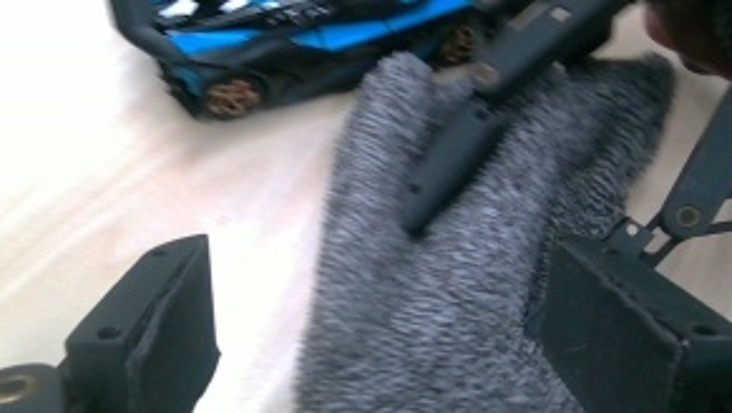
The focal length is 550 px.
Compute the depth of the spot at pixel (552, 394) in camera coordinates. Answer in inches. 5.1 in or so.
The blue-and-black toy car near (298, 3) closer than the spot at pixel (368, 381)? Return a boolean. False
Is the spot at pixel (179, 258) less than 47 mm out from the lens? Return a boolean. False
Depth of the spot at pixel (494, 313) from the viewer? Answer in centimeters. Somewhere near 14.2 cm.
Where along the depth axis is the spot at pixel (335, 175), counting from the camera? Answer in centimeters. Its depth is about 17.1 cm.
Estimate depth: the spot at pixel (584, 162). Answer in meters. 0.170 m or so.
